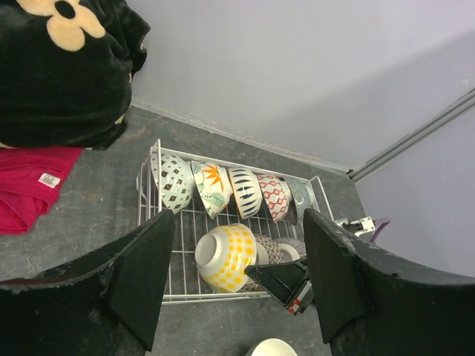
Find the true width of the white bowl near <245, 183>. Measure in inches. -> Around 2.1 inches across.
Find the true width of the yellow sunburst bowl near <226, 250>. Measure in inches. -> Around 3.9 inches across.
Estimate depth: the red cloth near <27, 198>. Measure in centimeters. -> That's 44.8 centimeters.
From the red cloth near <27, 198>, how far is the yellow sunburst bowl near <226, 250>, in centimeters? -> Close to 32.3 centimeters.
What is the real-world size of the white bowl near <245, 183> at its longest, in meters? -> I'd say 0.096 meters.
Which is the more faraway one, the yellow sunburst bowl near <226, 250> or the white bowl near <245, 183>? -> The white bowl is the more distant one.
